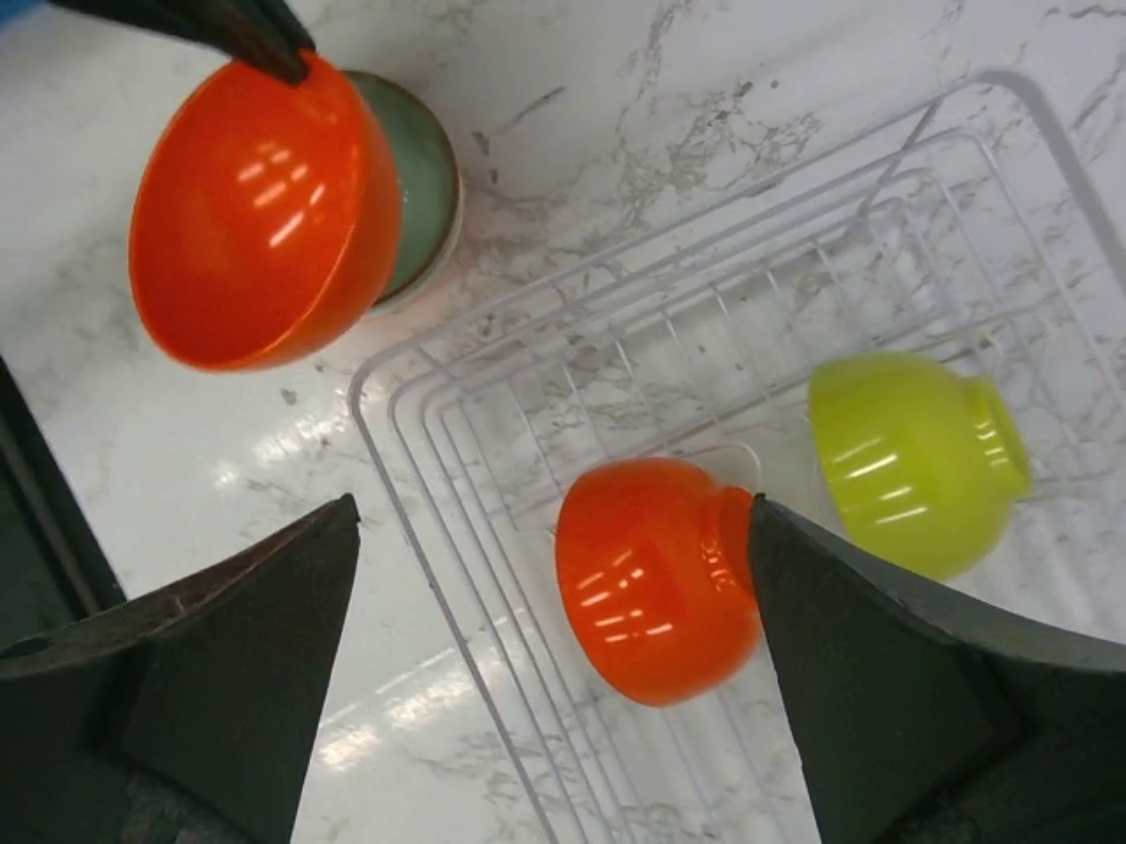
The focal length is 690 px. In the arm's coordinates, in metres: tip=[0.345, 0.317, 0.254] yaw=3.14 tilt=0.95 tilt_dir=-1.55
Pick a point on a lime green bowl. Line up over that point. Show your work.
Lime green bowl: pixel (921, 449)
Where the gripper would land: (564, 501)
Error right in the image ≈ 0.143 m
Error up in the image ≈ 0.020 m
Image right, in the arm's axes = (cos(yaw), sin(yaw)) = (cos(3.14), sin(3.14)) = (-1.000, 0.002)
Image up, in the arm's axes = (-sin(yaw), cos(yaw)) = (-0.002, -1.000)
Move = error right × image right + error up × image up = 0.143 × (-1.000, 0.002) + 0.020 × (-0.002, -1.000) = (-0.143, -0.020) m
Goal = tip + move = (0.345, 0.317) + (-0.143, -0.020) = (0.202, 0.297) m
Length of the move = √((-0.143)² + (-0.020)²) = 0.144 m
Lined up before the move (within 0.02 m)? 0.144 ≥ 0.02, so no
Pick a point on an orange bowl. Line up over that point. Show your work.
Orange bowl: pixel (264, 236)
Where the gripper would land: (564, 501)
Error right in the image ≈ -0.112 m
Error up in the image ≈ 0.103 m
Image right, in the arm's axes = (cos(yaw), sin(yaw)) = (cos(3.14), sin(3.14)) = (-1.000, 0.002)
Image up, in the arm's axes = (-sin(yaw), cos(yaw)) = (-0.002, -1.000)
Move = error right × image right + error up × image up = -0.112 × (-1.000, 0.002) + 0.103 × (-0.002, -1.000) = (0.112, -0.103) m
Goal = tip + move = (0.345, 0.317) + (0.112, -0.103) = (0.457, 0.214) m
Length of the move = √(0.112² + (-0.103)²) = 0.152 m
Lined up before the move (within 0.02 m)? 0.152 ≥ 0.02, so no
